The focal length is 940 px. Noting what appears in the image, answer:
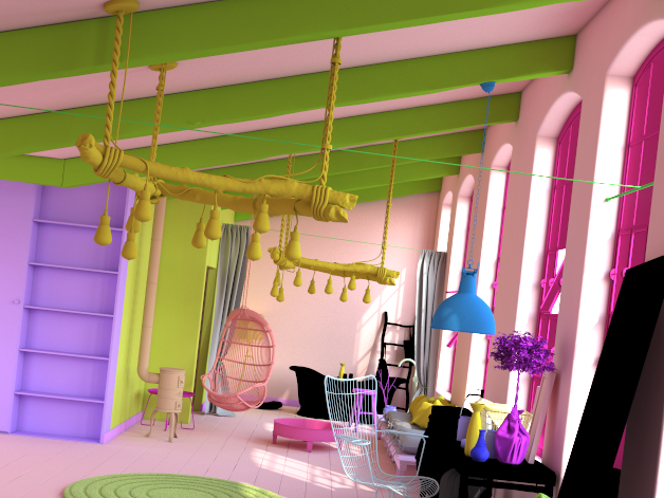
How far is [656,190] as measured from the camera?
5210mm

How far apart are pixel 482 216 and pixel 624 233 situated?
4.73m

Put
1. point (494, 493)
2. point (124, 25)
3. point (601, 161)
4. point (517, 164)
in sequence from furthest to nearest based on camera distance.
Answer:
point (517, 164) > point (494, 493) > point (601, 161) > point (124, 25)

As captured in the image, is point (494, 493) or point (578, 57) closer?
point (578, 57)

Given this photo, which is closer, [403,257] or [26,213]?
[26,213]

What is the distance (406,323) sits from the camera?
1564 centimetres

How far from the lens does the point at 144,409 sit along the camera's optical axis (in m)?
12.3

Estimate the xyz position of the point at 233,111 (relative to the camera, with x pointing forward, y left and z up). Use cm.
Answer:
(745, 77, 107)

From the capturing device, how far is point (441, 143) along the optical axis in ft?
37.9

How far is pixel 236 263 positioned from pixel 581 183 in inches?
305

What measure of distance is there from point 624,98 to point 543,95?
195 cm

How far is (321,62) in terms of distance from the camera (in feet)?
23.6

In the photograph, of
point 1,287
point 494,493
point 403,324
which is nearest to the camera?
point 494,493

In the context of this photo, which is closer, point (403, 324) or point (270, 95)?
point (270, 95)

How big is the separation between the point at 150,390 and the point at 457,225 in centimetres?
490

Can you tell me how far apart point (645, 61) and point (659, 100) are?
1.46 ft

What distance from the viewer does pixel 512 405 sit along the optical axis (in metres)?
8.46

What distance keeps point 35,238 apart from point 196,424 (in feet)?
11.3

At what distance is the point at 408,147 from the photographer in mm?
11530

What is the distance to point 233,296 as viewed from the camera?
13.7 m

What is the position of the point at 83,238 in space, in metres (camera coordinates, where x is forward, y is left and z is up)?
(10.44, 2.75, 0.11)

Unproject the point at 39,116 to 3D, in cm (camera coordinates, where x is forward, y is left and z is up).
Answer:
(743, 228, 103)

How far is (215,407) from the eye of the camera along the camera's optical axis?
44.2ft
